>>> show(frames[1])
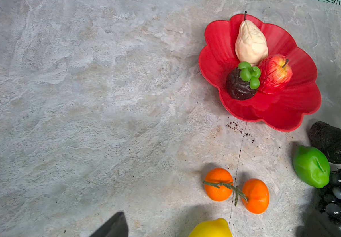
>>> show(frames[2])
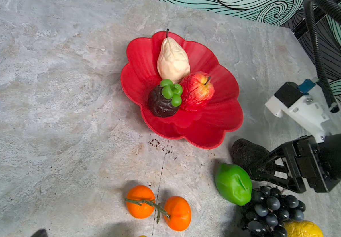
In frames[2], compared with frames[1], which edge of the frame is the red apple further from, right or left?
Right.
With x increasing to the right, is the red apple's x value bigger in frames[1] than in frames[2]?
Yes.
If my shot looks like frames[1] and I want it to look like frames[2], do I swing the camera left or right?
Right.
